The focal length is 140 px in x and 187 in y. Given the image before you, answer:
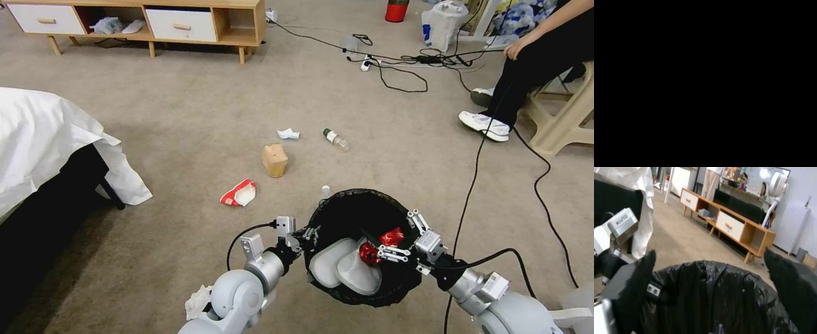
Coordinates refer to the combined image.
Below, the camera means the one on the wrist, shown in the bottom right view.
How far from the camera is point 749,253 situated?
1.871m

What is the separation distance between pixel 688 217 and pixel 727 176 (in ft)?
4.952

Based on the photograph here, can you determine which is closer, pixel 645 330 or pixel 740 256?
pixel 645 330

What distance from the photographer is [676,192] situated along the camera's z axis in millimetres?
4635

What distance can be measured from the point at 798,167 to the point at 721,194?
308.3 centimetres

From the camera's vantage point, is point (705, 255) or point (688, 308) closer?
point (688, 308)

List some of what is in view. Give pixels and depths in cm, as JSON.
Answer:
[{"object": "cabinet", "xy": [734, 229], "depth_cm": 199.4}]

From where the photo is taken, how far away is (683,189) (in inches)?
107.82

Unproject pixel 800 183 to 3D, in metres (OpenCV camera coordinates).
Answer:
(2.711, -1.442, 4.176)

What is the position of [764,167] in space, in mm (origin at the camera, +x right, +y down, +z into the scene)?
(1925, -2045, 4785)

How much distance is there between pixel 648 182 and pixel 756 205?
2.744m

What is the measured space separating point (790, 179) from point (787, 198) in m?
0.408

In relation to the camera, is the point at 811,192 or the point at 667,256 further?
the point at 811,192

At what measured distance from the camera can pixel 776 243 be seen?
423.9 centimetres

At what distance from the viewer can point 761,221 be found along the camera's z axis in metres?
2.125

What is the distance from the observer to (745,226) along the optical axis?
189.7 cm

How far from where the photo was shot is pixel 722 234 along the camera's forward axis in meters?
2.521

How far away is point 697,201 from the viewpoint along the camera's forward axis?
247.9 centimetres
